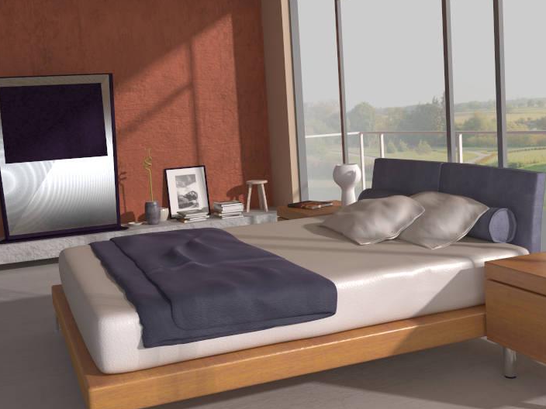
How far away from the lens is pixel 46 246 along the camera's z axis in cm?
659

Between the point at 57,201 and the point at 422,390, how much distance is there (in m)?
4.52

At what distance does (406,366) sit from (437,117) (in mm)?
20686

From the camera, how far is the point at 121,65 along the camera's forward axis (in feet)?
23.8

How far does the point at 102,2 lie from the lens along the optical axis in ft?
23.3

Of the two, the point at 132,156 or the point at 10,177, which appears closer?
the point at 10,177

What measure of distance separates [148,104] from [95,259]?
3724 mm

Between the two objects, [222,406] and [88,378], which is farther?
[222,406]

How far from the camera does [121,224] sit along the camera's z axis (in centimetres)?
735

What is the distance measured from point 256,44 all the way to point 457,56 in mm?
16622

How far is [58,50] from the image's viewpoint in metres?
7.00

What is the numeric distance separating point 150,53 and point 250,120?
1.35m

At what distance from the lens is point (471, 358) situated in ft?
11.9

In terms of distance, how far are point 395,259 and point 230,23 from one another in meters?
4.90

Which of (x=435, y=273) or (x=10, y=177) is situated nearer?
(x=435, y=273)

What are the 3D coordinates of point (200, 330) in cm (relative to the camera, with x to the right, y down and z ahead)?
(-30, 53, 289)

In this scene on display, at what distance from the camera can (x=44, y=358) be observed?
4.03 meters

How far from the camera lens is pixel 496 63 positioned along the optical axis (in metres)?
4.48

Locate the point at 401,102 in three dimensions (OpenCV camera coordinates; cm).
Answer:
(441, -351, 2360)

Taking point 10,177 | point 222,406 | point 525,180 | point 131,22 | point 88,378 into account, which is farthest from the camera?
point 131,22

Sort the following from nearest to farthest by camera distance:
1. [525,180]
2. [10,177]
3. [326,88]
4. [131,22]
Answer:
[525,180]
[10,177]
[131,22]
[326,88]

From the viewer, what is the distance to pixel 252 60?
779cm

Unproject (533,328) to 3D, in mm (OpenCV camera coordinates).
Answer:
(1145, 544, 3064)
